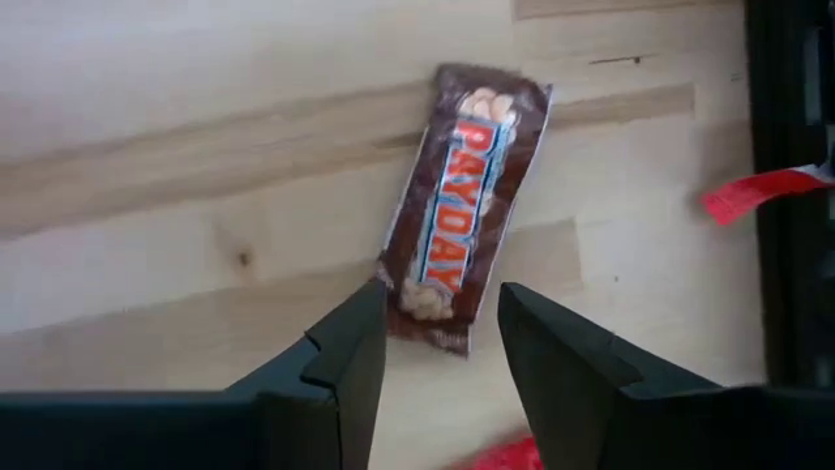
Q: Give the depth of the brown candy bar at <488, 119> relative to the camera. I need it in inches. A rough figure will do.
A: approx. 5 in
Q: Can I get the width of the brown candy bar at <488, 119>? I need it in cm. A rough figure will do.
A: approx. 4 cm
